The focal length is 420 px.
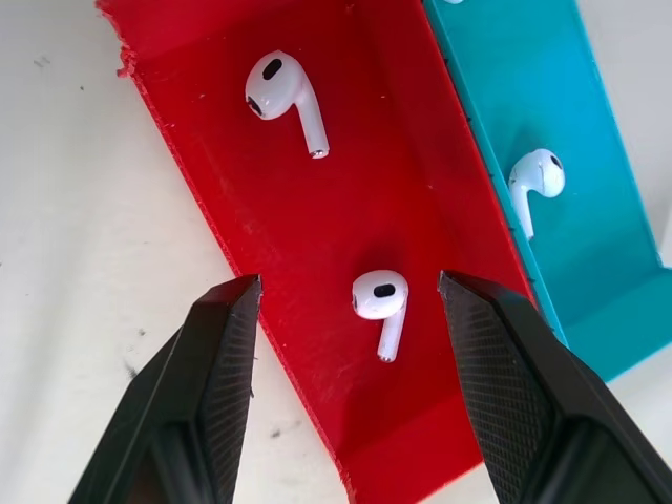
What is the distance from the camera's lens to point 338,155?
0.545 ft

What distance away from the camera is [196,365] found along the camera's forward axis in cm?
6.5

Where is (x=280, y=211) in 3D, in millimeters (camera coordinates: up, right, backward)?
(16, -19, -163)

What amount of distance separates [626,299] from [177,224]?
0.211 metres

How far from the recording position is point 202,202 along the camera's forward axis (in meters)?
0.154

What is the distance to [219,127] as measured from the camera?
0.500 feet

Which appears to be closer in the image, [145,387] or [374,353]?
[145,387]

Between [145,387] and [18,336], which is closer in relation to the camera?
[145,387]

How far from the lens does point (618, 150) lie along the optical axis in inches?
7.78

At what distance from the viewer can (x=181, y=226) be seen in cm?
16.0

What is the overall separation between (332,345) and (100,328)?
8.9 cm

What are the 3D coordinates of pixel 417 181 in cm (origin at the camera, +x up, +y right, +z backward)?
(3.0, 3.7, -17.6)

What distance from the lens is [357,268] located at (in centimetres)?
17.3

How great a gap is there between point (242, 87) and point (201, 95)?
1.5 cm

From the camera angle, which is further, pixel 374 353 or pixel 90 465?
pixel 374 353

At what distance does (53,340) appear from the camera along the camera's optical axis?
6.04 inches

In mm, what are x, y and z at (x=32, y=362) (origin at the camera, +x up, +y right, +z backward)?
(-41, -109, -152)

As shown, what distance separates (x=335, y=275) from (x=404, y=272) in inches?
1.19

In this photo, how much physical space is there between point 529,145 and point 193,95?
0.143 meters

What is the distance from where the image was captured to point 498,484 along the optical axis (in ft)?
0.238

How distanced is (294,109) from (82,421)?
0.470ft
